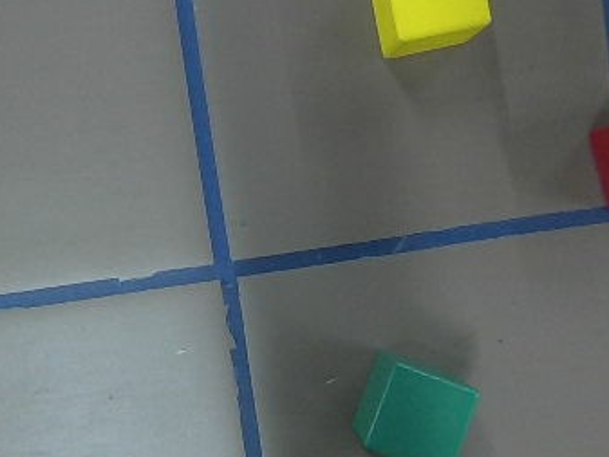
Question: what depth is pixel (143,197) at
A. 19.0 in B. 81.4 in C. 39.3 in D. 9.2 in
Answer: A.

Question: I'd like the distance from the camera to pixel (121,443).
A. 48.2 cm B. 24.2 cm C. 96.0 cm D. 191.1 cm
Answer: A.

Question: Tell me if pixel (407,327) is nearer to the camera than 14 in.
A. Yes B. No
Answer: B.

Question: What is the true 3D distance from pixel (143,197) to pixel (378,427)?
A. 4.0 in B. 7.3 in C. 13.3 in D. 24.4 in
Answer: B.

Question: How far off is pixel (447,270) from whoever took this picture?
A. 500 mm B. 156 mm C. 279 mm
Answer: A.

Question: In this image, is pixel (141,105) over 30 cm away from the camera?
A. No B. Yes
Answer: B.

